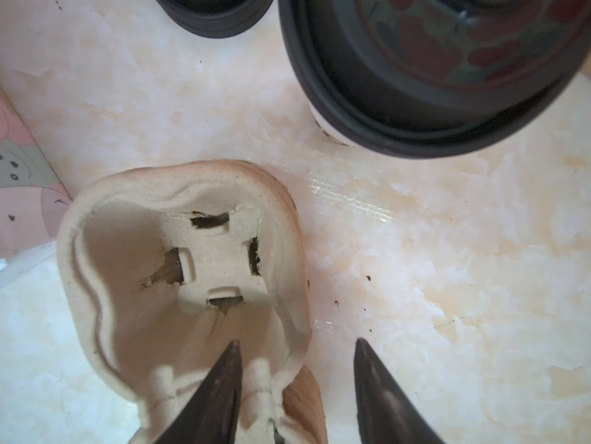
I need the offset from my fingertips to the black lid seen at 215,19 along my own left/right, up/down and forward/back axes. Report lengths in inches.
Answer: Left by 1.9 inches, up by 4.6 inches, forward by 4.8 inches.
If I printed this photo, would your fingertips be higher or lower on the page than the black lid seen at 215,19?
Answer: Lower.
